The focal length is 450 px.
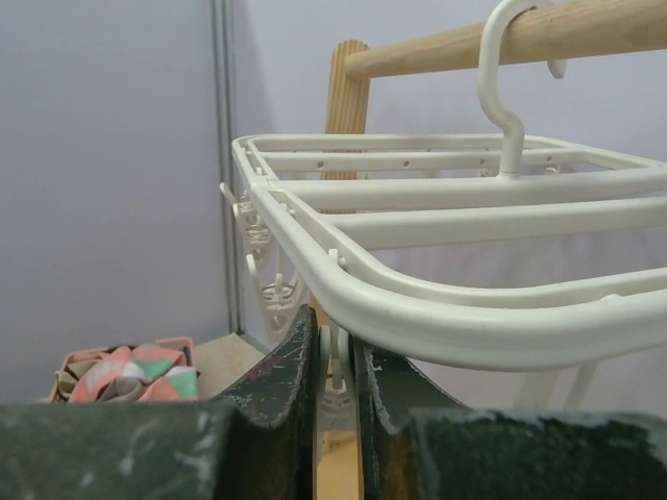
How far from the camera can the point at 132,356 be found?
694mm

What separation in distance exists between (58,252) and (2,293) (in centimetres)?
10.7

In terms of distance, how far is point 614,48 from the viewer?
0.661 ft

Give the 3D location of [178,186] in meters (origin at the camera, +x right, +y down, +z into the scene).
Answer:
(-0.315, -0.128, 0.936)

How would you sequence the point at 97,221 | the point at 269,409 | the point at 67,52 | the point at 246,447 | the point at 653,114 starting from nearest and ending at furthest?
the point at 246,447 < the point at 269,409 < the point at 653,114 < the point at 67,52 < the point at 97,221

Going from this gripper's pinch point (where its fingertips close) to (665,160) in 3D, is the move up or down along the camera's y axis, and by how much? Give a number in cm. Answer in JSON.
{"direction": "up", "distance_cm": 10.2}

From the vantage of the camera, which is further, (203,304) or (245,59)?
(203,304)

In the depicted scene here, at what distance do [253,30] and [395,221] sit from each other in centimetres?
80.2

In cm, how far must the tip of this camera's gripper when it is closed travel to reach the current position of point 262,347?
88.8

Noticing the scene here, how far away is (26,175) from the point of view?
2.513 ft

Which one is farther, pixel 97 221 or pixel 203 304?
pixel 203 304

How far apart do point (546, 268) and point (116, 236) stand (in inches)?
29.98

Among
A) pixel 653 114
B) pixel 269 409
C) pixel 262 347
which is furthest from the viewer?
pixel 262 347

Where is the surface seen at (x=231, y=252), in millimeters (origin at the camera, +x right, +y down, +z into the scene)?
(-229, 6, 1037)

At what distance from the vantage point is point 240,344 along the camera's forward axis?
1011 mm

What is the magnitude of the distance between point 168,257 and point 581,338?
955mm

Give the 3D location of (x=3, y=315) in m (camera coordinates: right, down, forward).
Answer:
(-0.568, 0.113, 0.796)

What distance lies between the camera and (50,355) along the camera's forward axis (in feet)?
2.821

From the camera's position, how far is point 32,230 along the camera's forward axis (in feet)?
2.597

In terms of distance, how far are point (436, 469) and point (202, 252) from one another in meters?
1.021

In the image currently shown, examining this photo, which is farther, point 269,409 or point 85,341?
point 85,341

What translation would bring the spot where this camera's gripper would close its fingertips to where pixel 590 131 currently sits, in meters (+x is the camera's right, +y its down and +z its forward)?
(0.252, -0.139, 0.285)

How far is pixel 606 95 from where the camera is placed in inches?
16.51

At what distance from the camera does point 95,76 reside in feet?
2.596

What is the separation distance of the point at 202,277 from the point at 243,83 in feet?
1.395

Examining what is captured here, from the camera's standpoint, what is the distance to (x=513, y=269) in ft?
1.794

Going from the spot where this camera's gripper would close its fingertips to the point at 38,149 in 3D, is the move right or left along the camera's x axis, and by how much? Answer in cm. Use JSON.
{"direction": "left", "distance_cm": 49.3}
